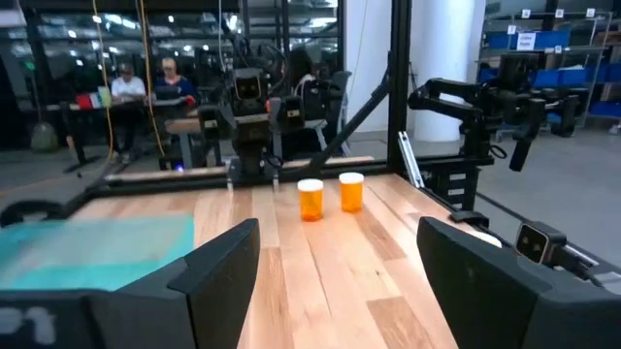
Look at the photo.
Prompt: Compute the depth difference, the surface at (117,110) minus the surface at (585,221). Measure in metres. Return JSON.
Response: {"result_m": 1.33}

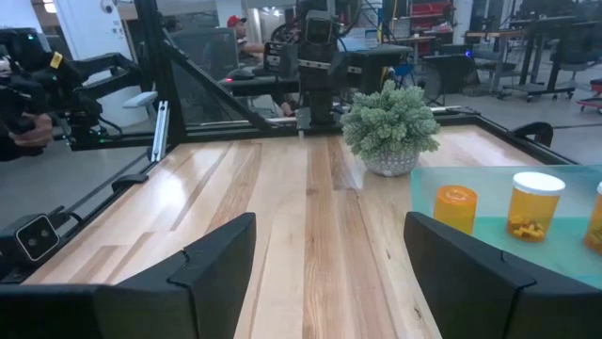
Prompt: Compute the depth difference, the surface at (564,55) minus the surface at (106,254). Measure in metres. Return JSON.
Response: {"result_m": 2.85}

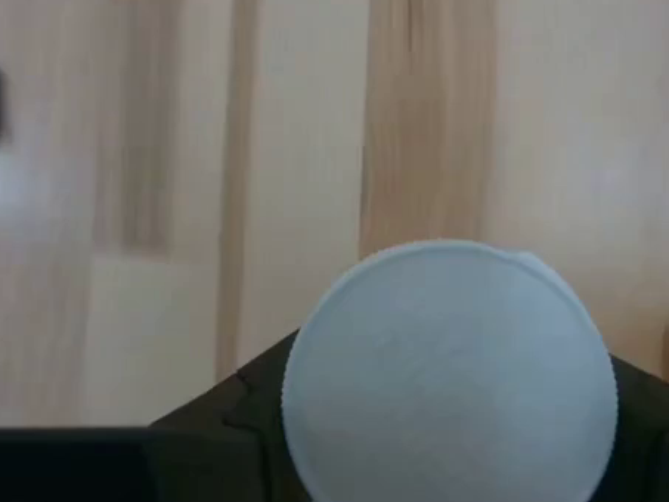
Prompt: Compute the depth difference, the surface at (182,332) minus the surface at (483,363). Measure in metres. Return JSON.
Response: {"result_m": 0.09}

